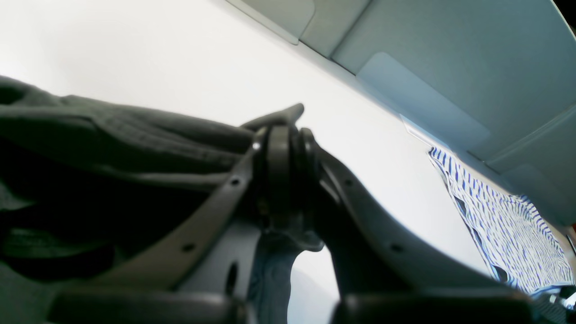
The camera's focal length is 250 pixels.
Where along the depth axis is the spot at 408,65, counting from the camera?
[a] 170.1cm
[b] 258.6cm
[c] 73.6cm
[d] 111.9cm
[c] 73.6cm
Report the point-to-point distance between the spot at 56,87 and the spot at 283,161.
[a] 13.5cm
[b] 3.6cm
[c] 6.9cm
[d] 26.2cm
[d] 26.2cm
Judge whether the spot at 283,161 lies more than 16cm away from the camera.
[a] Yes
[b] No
[b] No
